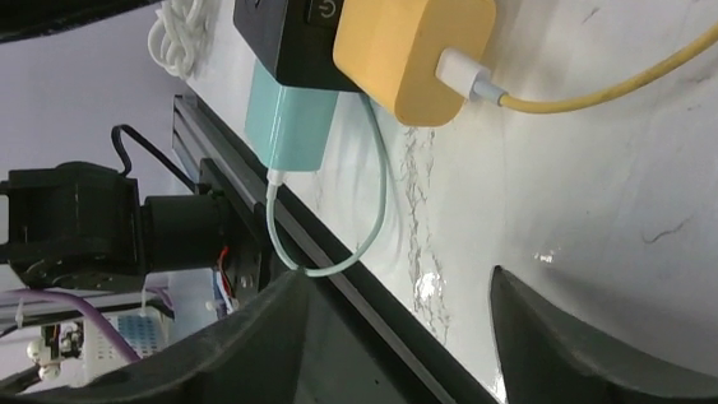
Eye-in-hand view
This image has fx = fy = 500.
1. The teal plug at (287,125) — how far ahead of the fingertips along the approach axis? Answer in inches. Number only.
2.9
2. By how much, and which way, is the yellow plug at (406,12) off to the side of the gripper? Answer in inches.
right 0.1
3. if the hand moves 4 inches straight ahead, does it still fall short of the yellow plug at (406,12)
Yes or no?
No.
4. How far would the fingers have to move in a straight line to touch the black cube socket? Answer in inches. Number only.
3.6
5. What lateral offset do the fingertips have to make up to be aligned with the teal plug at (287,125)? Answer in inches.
left 1.8
